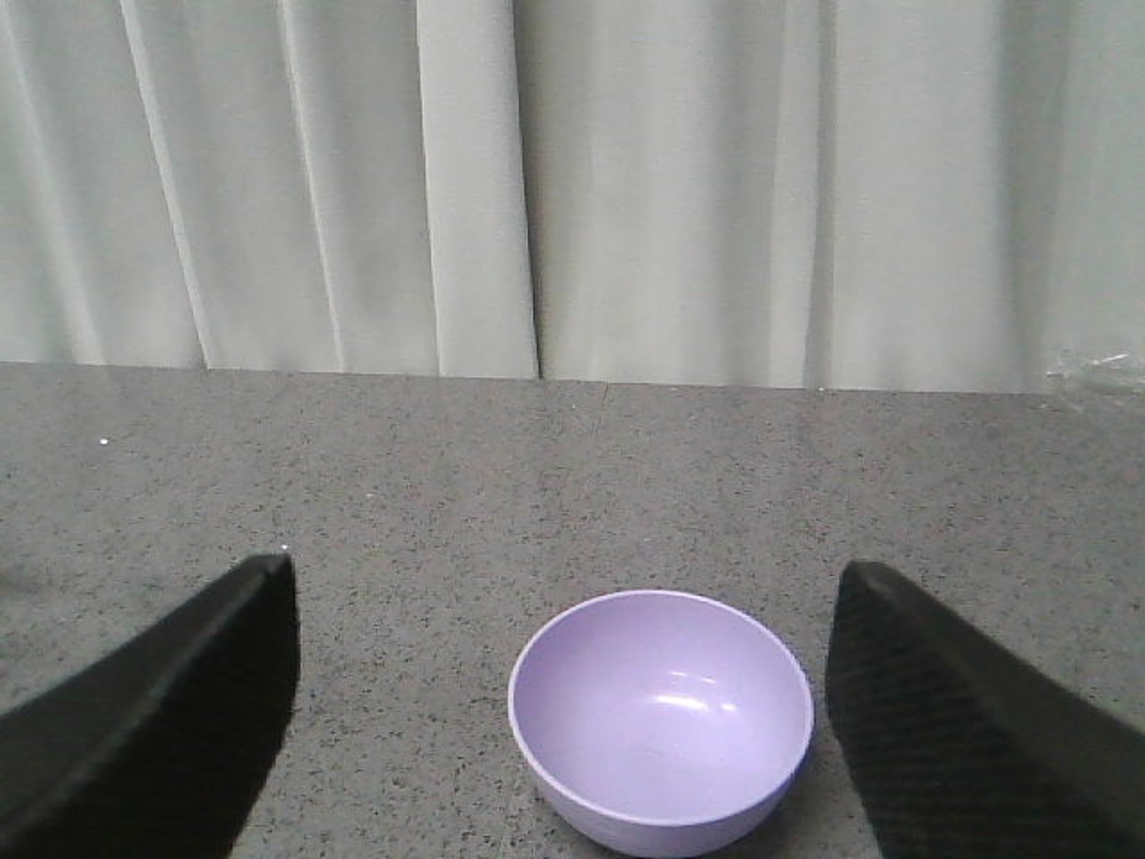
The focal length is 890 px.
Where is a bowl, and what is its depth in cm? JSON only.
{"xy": [661, 722], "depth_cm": 43.4}
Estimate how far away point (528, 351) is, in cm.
80.8
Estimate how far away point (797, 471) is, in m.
0.665
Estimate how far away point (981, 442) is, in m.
0.693
